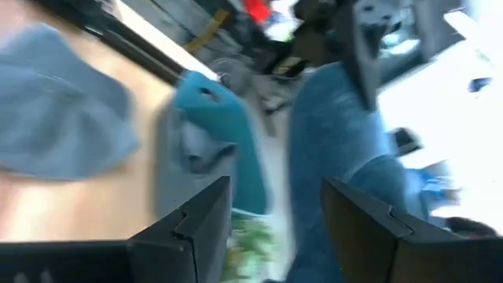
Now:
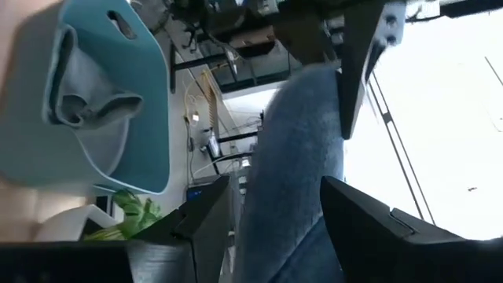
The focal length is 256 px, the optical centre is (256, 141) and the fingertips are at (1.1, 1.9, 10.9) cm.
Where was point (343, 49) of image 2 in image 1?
[339, 47]
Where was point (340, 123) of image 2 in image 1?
[358, 99]
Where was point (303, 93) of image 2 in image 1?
[313, 89]
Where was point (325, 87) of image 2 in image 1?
[333, 78]
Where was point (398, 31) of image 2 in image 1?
[392, 9]
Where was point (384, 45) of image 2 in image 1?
[385, 24]
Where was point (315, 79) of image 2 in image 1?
[322, 75]
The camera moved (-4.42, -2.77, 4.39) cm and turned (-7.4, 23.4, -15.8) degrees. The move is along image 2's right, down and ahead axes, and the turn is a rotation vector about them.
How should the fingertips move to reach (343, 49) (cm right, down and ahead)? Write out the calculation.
Match in image 1: (339, 47)
Lens distortion: small
With the camera's turn undone = (339, 47) rotated by (7.4, -23.4, 15.8) degrees = (261, 27)
Shift in x = 261 - 343 = -82 px
Pixels from centre = 261 - 256 = 5 px
Depth = (focal length * move right - pixels from centre * move ahead) / shift = (256 * (-4.42) - 5 * 4.39) / (-82) = (-1131.52 - 21.95) / (-82) = -1153.47 / (-82) = 14.1 cm
Right of the camera = (x - centre x) * depth / focal length = (343 - 256) * 14.1 / 256 = 4.8 cm
Down from the camera = (y - centre y) * depth / focal length = (49 - 141) * 14.1 / 256 = -5.1 cm
Offset = (right, down, depth) - fingertips = (4.8, -5.1, 14.1) - (1.1, 1.9, 10.9) = (3.7, -7.0, 3.2) cm
Is that point where the fingertips would close? no
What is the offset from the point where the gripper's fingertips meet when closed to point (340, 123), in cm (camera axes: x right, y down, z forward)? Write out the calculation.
Match in image 1: (358, 99)
Lens distortion: small
With the camera's turn undone = (358, 99) rotated by (7.4, -23.4, 15.8) degrees = (262, 83)
Shift in x = 262 - 340 = -78 px
Pixels from centre = 262 - 256 = 6 px
Depth = (focal length * move right - pixels from centre * move ahead) / shift = (256 * (-4.42) - 6 * 4.39) / (-78) = (-1131.52 - 26.34) / (-78) = -1157.86 / (-78) = 14.8 cm
Right of the camera = (x - centre x) * depth / focal length = (340 - 256) * 14.8 / 256 = 4.9 cm
Down from the camera = (y - centre y) * depth / focal length = (123 - 141) * 14.8 / 256 = -1.0 cm
Offset = (right, down, depth) - fingertips = (4.9, -1.0, 14.8) - (1.1, 1.9, 10.9) = (3.8, -2.9, 3.9) cm
Is that point where the fingertips would close? no
